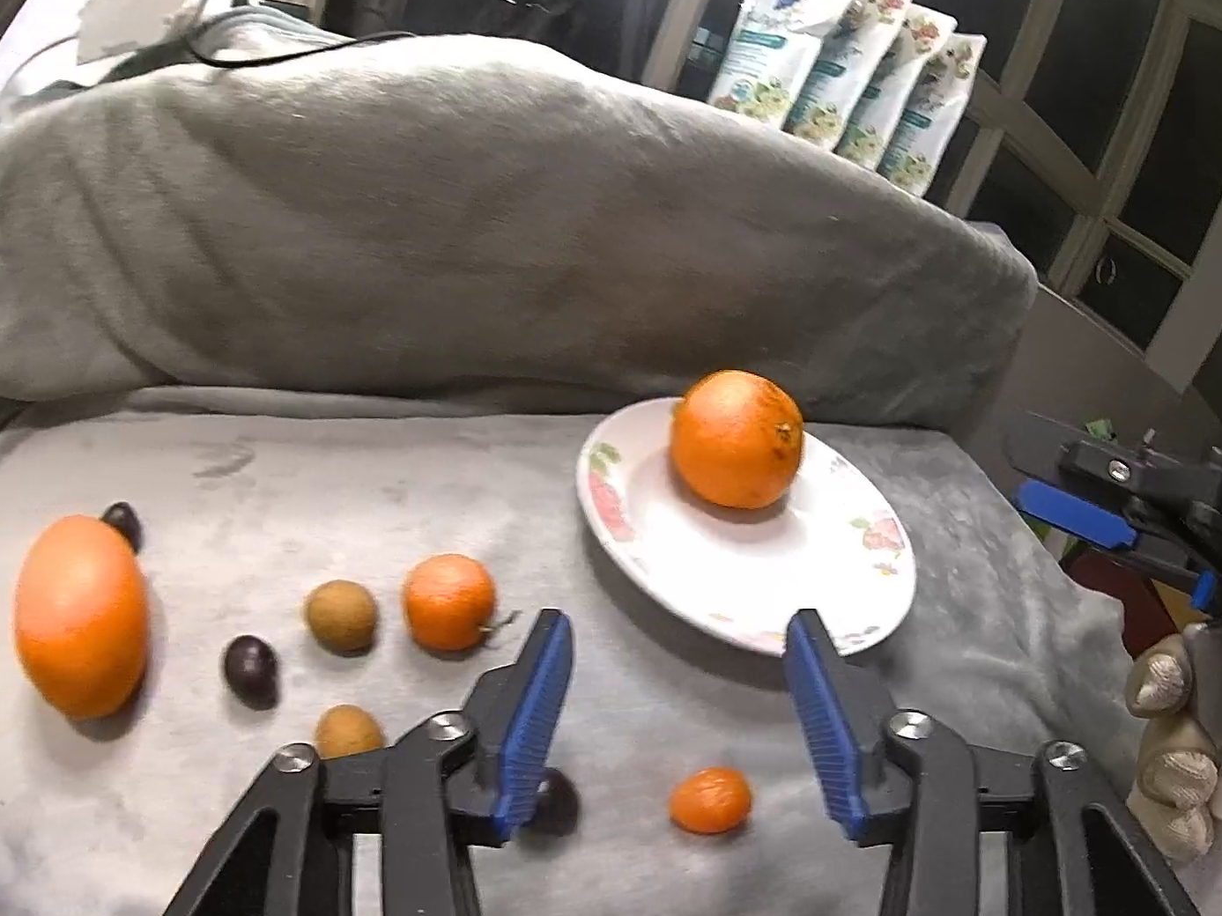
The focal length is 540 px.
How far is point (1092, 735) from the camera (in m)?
0.242
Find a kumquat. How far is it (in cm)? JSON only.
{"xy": [710, 800], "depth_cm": 16.0}
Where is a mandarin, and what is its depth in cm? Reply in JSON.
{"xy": [448, 602], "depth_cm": 17.4}
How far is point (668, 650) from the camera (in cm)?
22.2
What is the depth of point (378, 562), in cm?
20.3
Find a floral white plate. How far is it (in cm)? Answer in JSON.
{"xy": [867, 602], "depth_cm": 25.3}
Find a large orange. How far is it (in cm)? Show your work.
Location: (737, 437)
Edges: (725, 508), (748, 373)
Apparent span = sqrt((748 - 725)**2 + (508 - 373)**2) = 137 px
Actual span ~ 7.1 cm
Distance = focal length * actual span / apparent span = 540 * 7.1 / 137 = 28.0 cm
